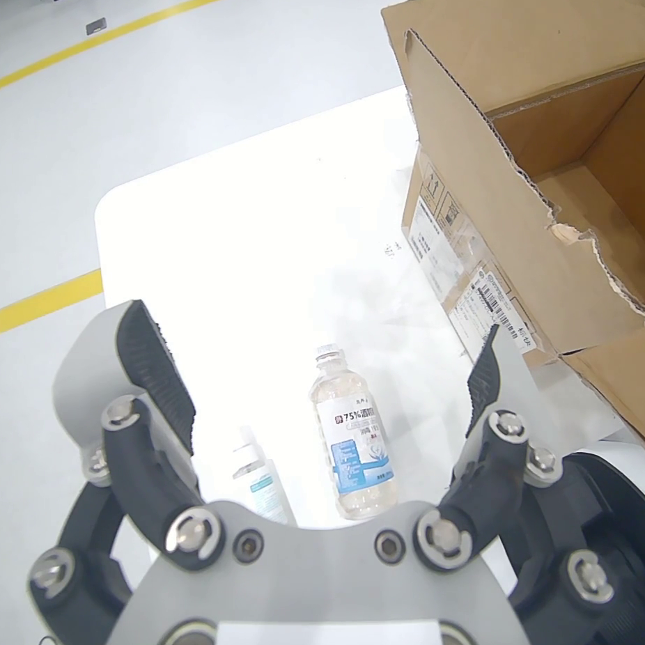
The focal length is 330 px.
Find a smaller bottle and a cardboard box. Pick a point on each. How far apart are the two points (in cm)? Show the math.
Smaller bottle: at (262, 493), depth: about 35.0 cm
Cardboard box: at (587, 174), depth: about 46.4 cm
Difference across the image: about 59.8 cm
Depth difference = 46.4 - 35.0 = 11.4 cm
Straight-line distance = sqrt(difference across the image^2 + depth difference^2) = sqrt(59.8^2 + 11.4^2) = 60.9 cm
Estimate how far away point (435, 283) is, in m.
0.42
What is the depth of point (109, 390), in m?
0.09
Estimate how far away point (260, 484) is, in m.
0.35
